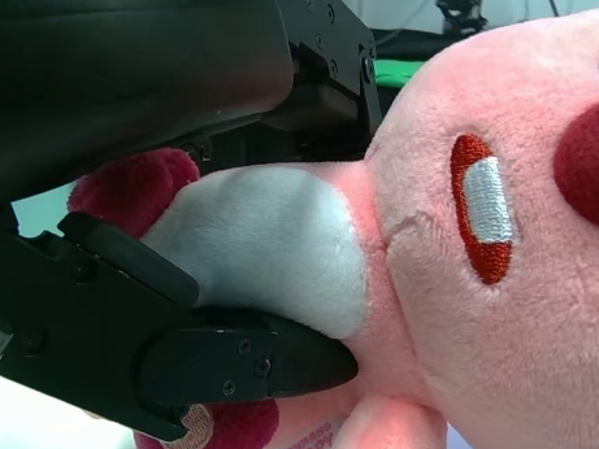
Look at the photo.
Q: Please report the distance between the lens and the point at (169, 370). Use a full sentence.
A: The camera is separated from the point at (169, 370) by 3.4 inches.
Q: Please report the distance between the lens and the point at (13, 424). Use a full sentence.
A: The camera is separated from the point at (13, 424) by 9.8 inches.
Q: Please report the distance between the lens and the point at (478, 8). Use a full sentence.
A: The camera is separated from the point at (478, 8) by 46.8 inches.
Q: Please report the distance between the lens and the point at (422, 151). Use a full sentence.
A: The camera is separated from the point at (422, 151) by 3.5 inches.
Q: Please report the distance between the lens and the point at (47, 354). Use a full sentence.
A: The camera is separated from the point at (47, 354) by 3.0 inches.
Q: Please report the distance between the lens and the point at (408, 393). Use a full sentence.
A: The camera is separated from the point at (408, 393) by 4.1 inches.
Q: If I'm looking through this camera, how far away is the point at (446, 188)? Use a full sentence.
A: The distance from the camera to the point at (446, 188) comes out to 3.4 inches.
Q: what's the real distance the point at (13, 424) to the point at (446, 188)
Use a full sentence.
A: A straight line from the point at (13, 424) to the point at (446, 188) would be 10.0 inches long.
